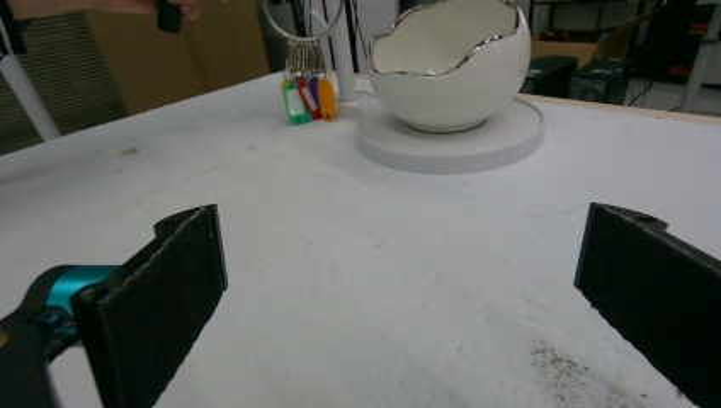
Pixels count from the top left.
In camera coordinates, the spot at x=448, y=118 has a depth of 0.296 metres.
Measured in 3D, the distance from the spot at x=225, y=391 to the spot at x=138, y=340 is 0.107 metres.
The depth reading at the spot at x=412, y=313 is 0.173 metres.
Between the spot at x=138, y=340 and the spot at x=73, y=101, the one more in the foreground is the spot at x=138, y=340.
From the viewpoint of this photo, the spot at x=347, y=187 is 0.284 metres away.
